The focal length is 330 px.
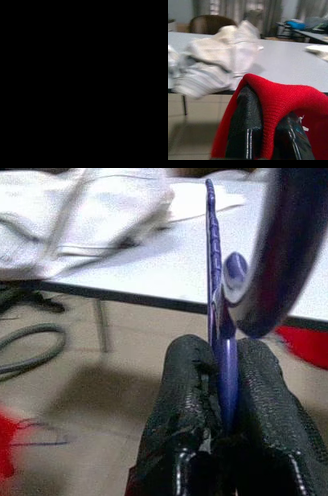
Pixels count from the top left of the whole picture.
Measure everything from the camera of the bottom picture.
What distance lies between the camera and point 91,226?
1.427ft

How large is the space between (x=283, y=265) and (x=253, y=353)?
0.023m

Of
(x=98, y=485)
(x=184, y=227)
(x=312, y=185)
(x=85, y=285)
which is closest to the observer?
(x=312, y=185)

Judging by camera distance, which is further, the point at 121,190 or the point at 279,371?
the point at 121,190

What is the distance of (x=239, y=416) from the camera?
0.213 ft

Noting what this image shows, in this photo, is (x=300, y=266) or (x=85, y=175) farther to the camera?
(x=85, y=175)

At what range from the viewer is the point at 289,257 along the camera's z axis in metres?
0.063

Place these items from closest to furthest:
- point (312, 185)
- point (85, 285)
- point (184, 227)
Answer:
point (312, 185) → point (85, 285) → point (184, 227)

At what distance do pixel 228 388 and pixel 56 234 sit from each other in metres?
0.399

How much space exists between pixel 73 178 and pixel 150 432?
457 millimetres

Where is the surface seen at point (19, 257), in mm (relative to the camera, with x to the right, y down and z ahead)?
(-161, -84, 385)

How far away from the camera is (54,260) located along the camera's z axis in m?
0.414

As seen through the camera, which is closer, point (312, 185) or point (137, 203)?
point (312, 185)

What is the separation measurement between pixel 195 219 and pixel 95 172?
0.213m

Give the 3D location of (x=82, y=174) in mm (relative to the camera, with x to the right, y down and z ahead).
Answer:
(-108, -212, 448)

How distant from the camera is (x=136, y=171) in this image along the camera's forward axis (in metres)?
0.457

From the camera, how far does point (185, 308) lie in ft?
1.150

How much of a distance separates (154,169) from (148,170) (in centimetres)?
1.0

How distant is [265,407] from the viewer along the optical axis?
0.061 meters

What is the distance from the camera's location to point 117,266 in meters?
0.441

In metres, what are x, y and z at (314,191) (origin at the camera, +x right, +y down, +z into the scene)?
(0.028, -0.026, 0.058)

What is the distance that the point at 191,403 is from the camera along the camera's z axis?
62 mm
